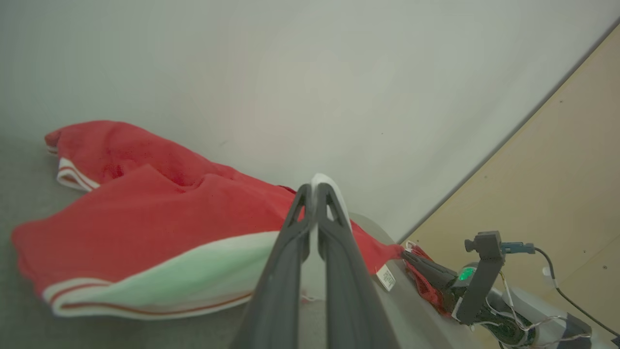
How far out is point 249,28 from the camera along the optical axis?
36.0cm

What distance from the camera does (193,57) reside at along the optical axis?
0.345m

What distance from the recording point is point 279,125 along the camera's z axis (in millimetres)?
496

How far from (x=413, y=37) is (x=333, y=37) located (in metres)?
0.220

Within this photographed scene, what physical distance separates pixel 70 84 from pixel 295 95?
1.129 feet

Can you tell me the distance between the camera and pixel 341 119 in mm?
577

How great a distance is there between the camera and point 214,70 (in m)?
0.371

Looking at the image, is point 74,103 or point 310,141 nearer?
point 74,103

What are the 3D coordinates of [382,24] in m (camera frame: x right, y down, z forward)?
(0.151, -0.332, 0.476)

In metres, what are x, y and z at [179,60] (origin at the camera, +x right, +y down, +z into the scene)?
(-0.193, -0.182, 0.337)

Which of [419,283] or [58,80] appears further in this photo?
[419,283]

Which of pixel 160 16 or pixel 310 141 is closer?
pixel 160 16

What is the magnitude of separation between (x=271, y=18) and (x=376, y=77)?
28.5cm

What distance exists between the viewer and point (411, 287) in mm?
432

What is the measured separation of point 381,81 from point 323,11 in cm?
22.6

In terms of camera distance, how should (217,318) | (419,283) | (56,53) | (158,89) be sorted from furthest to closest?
1. (419,283)
2. (158,89)
3. (56,53)
4. (217,318)

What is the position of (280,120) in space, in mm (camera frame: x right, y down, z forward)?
(-63, -134, 491)

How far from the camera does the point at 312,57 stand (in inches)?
17.51

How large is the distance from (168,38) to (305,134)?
1.025ft

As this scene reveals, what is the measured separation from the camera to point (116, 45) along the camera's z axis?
290 mm

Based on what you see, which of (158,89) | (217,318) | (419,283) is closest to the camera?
(217,318)

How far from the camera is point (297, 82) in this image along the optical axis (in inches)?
18.04

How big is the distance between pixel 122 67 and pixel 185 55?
8.4 centimetres
